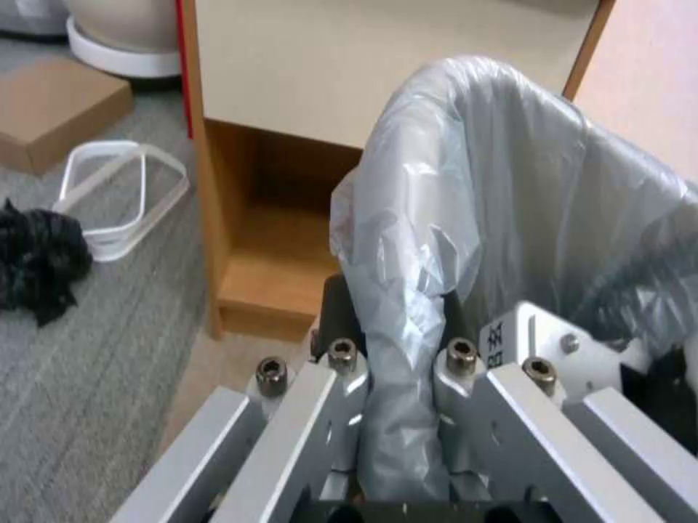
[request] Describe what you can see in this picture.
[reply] A metal gripper is holding the edge of a translucent grey plastic bag, with a wooden cabinet behind it and a cardboard box, a white frame and a black bundle on the floor to the left.
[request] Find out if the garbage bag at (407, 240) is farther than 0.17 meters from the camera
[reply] nope
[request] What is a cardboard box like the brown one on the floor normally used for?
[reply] Packing or storing things.
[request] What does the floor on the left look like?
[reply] It is covered in grey carpet.
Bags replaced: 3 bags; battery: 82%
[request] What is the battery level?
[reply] 82%.
